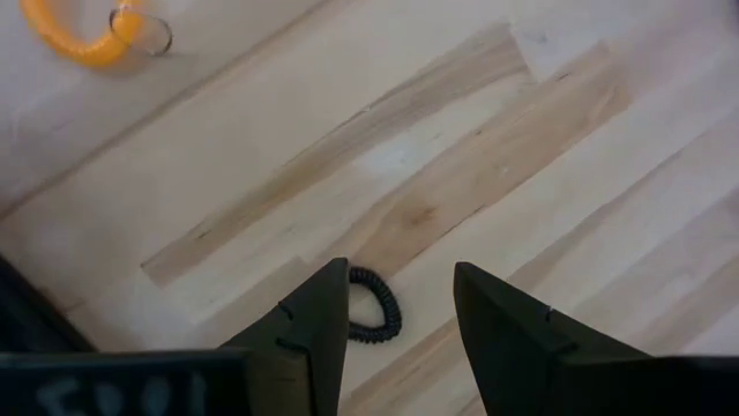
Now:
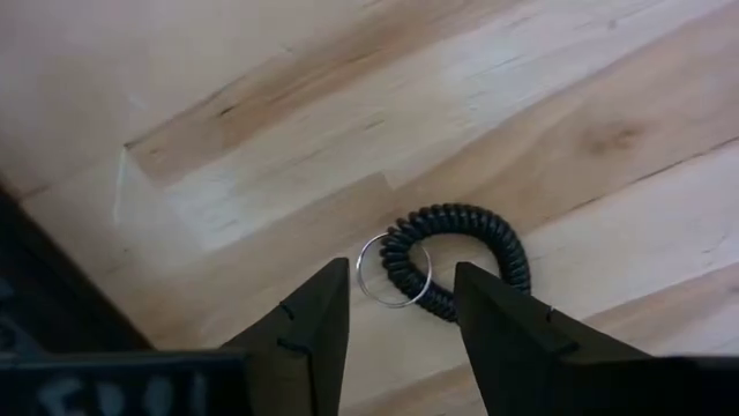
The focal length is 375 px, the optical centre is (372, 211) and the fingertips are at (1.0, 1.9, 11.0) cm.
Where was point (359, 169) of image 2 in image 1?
[283, 257]
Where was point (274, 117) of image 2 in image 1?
[231, 234]
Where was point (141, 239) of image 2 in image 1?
[149, 325]
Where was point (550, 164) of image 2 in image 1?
[391, 235]
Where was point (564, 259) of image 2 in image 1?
[411, 293]
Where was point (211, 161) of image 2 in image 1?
[195, 266]
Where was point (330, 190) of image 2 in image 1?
[268, 272]
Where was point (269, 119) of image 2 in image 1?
[228, 236]
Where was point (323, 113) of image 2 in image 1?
[260, 228]
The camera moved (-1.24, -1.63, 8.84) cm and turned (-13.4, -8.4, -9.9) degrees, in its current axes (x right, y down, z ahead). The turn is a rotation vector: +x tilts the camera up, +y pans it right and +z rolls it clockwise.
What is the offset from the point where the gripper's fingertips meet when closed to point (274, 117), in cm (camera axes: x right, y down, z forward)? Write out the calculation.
In image 1: (231, 234)
Lens distortion: small
Without the rotation = (231, 234) rotated by (13.4, 8.4, 9.9) degrees = (294, 127)
Disparity in x = 294 - 274 = 20 px
Pixels from centre = 294 - 372 = -78 px
Depth = (focal length · move right - pixels from centre · move ahead) / disparity = (375 · (-1.24) - (-78) · 8.84) / 20 = (-465 - (-689.52)) / 20 = 224.52 / 20 = 11.2 cm
Right of the camera = (x - centre x) · depth / focal length = (274 - 372) · 11.2 / 375 = -2.9 cm
Down from the camera = (y - centre y) · depth / focal length = (117 - 211) · 11.2 / 375 = -2.8 cm
From the fingertips = (right, down, depth) - fingertips = (-2.9, -2.8, 11.2) - (1.0, 1.9, 11.0) = (-3.9, -4.7, 0.2) cm
Between the fingers? no
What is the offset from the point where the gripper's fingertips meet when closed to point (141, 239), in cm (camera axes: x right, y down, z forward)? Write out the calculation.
In image 1: (149, 325)
Lens distortion: small
Without the rotation = (149, 325) rotated by (13.4, 8.4, 9.9) degrees = (216, 198)
Disparity in x = 216 - 141 = 75 px
Pixels from centre = 216 - 372 = -156 px
Depth = (focal length · move right - pixels from centre · move ahead) / disparity = (375 · (-1.24) - (-156) · 8.84) / 75 = (-465 - (-1379.04)) / 75 = 914.04 / 75 = 12.2 cm
Right of the camera = (x - centre x) · depth / focal length = (141 - 372) · 12.2 / 375 = -7.5 cm
Down from the camera = (y - centre y) · depth / focal length = (239 - 211) · 12.2 / 375 = 0.9 cm
From the fingertips = (right, down, depth) - fingertips = (-7.5, 0.9, 12.2) - (1.0, 1.9, 11.0) = (-8.5, -1.0, 1.2) cm
Between the fingers? no
